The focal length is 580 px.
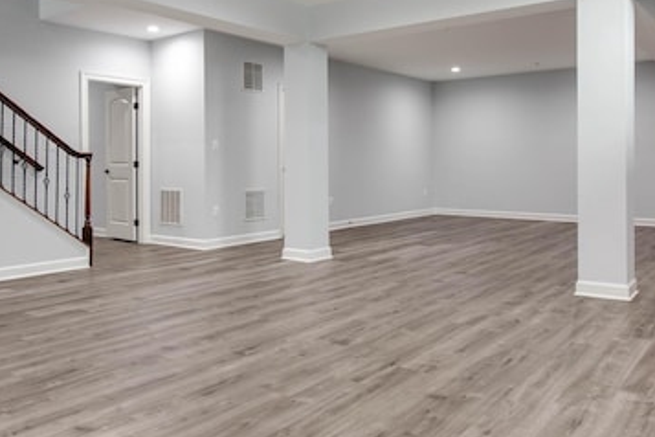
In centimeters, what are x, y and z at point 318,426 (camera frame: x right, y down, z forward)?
(-3, 82, 240)

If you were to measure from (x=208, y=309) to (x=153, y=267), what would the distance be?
1.99m

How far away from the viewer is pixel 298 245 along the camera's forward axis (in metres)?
6.45

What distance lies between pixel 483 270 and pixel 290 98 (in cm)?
276

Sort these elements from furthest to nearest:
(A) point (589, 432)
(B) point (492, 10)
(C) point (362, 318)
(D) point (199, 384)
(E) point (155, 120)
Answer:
(E) point (155, 120)
(B) point (492, 10)
(C) point (362, 318)
(D) point (199, 384)
(A) point (589, 432)

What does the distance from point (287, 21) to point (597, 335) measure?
4120mm

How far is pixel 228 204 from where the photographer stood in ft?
24.7

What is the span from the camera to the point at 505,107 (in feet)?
35.4

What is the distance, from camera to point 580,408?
258cm

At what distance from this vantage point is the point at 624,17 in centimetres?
426

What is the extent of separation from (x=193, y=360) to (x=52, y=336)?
1.06 m

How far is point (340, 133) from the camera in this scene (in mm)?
9435

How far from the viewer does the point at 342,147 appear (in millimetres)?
9497

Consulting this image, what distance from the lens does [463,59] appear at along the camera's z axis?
906 centimetres

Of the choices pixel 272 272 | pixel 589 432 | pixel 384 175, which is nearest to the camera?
pixel 589 432

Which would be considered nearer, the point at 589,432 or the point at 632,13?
the point at 589,432

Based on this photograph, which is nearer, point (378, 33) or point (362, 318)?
point (362, 318)

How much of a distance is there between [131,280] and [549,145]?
25.6ft

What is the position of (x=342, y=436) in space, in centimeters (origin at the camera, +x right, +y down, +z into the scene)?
(6, 82, 232)

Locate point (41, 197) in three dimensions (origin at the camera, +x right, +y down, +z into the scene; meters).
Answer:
(-3.17, -0.25, 6.50)

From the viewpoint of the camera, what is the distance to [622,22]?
4260 mm

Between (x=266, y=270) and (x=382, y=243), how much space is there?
236cm

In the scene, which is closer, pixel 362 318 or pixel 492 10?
pixel 362 318
